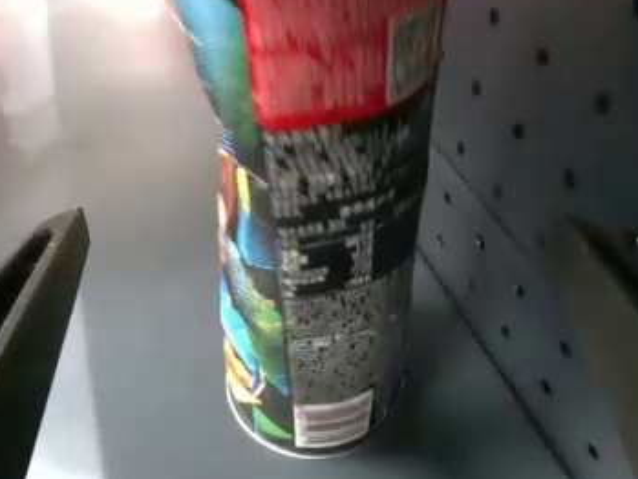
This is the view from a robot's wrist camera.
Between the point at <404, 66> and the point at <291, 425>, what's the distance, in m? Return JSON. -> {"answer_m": 0.121}
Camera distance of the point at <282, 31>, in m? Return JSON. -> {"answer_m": 0.107}
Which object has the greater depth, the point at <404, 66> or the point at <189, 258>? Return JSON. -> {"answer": "point at <189, 258>"}
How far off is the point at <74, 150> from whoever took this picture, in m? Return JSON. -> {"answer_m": 0.336}
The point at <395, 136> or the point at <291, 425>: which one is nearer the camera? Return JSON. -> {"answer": "point at <395, 136>"}
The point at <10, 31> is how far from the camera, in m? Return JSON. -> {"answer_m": 0.422}
